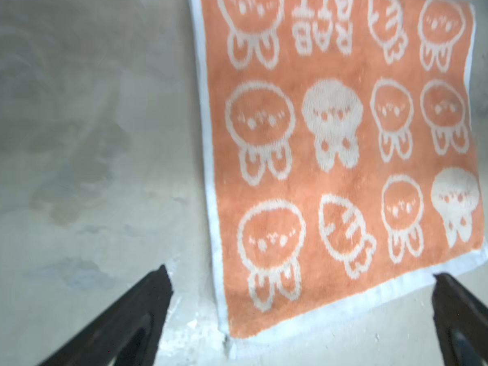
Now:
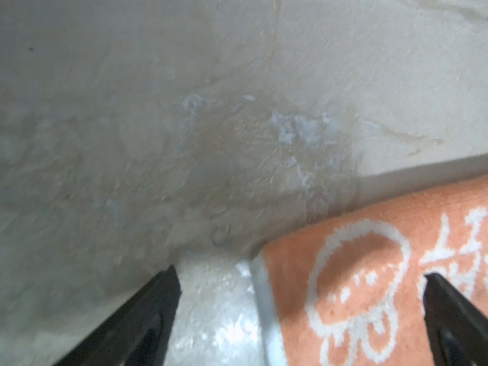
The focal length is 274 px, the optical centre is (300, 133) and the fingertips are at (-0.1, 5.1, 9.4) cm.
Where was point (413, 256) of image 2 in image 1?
[286, 5]
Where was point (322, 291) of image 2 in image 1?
out of view
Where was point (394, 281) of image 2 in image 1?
[275, 19]
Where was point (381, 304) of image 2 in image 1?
[268, 31]
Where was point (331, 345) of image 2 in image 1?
[235, 44]
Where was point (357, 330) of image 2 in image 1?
[252, 41]
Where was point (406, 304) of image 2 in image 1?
[285, 38]
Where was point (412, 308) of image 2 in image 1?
[289, 42]
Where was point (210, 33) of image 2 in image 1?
out of view
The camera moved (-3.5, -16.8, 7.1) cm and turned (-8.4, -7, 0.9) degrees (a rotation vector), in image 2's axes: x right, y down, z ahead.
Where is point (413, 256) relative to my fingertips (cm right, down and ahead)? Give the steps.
In image 1: (286, 5)
Lens distortion: small
Without the rotation = (286, 5) rotated by (8.4, 7, -0.9) degrees = (317, -48)
Shift in y = -48 - 256 = -304 px
Pixels from centre = -48 - 133 = -181 px
Depth = (focal length * move down - pixels from centre * move ahead) / shift = (274 * (-16.8) - (-181) * 7.1) / (-304) = (-4603.2 - (-1285.1)) / (-304) = -3318.1 / (-304) = 10.9 cm
Right of the camera ~ 4.5 cm
Down from the camera ~ 4.6 cm
From the fingertips = (right, down, depth) - fingertips = (4.5, 4.6, 10.9) - (-0.1, 5.1, 9.4) = (4.6, -0.5, 1.5) cm
Is that point where the fingertips would close? maybe
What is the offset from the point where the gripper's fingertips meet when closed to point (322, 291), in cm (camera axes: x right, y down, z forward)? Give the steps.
In image 1: out of view, so can't triangulate
Depth by eye ~ 10.8 cm
Right of the camera ~ 0.9 cm
Down from the camera ~ 5.8 cm
From the fingertips = (right, down, depth) - fingertips = (0.9, 5.8, 10.8) - (-0.1, 5.1, 9.4) = (1.0, 0.7, 1.4) cm
Is that point where the fingertips would close? maybe
